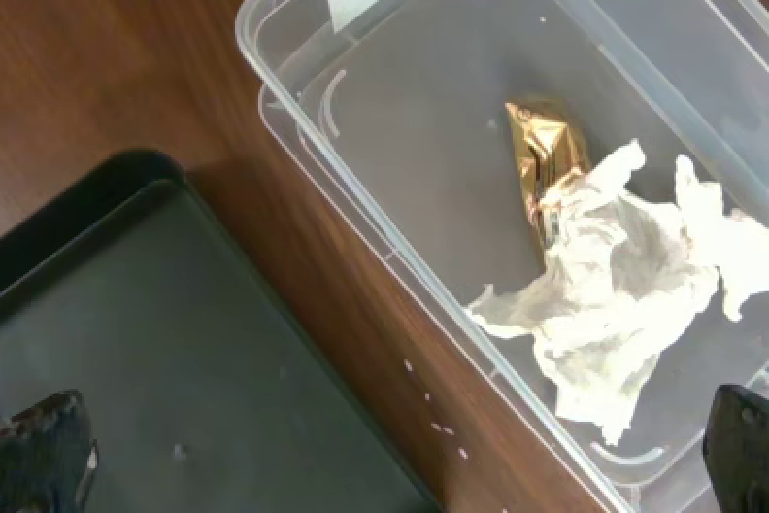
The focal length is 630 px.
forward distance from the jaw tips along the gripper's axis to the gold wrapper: 10 inches
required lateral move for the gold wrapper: Right
